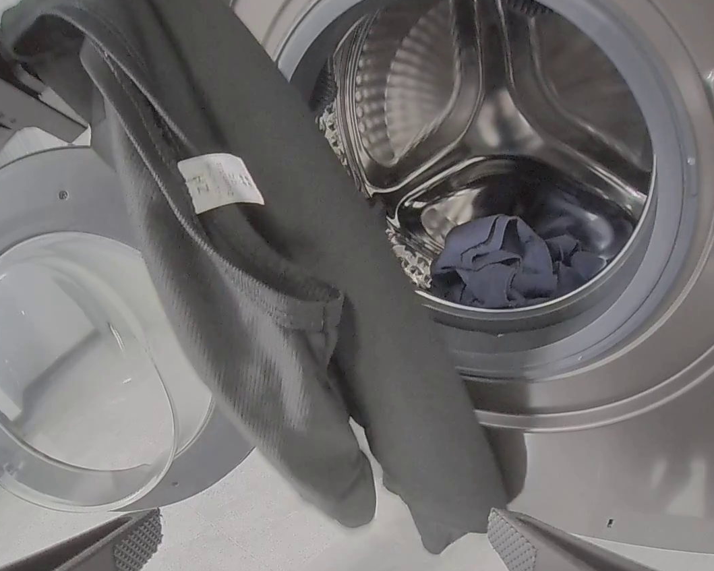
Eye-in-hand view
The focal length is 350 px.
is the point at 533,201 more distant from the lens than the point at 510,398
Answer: Yes
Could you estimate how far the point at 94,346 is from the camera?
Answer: Depth: 0.304m.
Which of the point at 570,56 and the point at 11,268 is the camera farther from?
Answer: The point at 570,56 is more distant.
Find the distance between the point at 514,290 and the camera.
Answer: Roughly 0.352m from the viewpoint.
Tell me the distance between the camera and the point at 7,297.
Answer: It's roughly 0.248m from the lens.
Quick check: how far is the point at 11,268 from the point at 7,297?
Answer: roughly 0.031m
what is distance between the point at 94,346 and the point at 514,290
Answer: Around 0.446m, point to point.
